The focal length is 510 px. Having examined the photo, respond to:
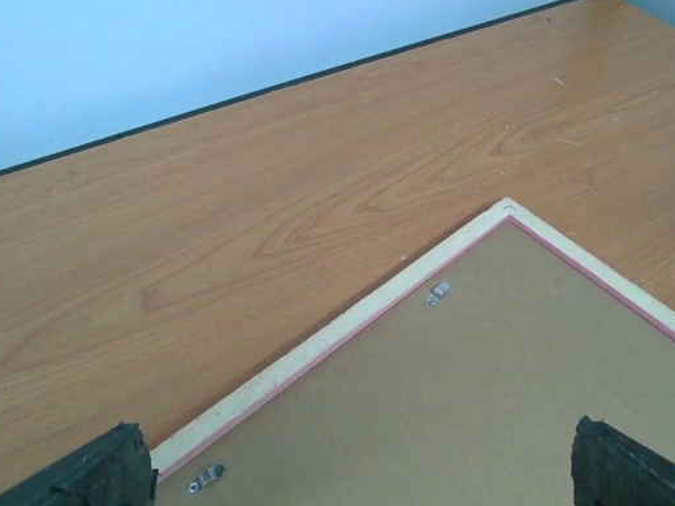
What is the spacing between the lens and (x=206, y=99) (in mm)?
551

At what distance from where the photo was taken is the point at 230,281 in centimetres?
39.0

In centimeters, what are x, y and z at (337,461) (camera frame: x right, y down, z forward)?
(0.0, 12.4, 30.0)

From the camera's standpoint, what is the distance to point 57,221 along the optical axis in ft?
1.42

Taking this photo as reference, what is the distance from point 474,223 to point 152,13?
1.117 feet

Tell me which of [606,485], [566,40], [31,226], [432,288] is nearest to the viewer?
[606,485]

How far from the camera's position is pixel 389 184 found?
1.491 feet

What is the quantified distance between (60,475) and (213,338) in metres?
0.29

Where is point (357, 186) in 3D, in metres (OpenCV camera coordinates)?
(0.018, -0.058, 0.453)

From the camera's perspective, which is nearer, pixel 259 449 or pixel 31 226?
pixel 259 449

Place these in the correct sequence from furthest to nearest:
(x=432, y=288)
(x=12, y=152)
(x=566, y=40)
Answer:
(x=566, y=40) > (x=12, y=152) > (x=432, y=288)

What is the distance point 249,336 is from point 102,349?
102mm

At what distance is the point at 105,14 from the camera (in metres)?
0.45

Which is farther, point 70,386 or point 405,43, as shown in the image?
point 405,43

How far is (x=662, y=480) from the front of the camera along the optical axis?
6.5 centimetres

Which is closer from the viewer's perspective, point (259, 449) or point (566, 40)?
point (259, 449)

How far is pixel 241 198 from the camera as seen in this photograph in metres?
0.45

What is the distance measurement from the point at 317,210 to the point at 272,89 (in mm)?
200

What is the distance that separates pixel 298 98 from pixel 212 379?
1.046 ft

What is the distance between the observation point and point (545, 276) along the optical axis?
0.38 metres

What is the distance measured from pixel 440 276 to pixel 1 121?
41.2 cm

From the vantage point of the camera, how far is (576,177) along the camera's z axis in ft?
1.50

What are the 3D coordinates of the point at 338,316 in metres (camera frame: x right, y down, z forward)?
(0.001, 0.046, 0.368)
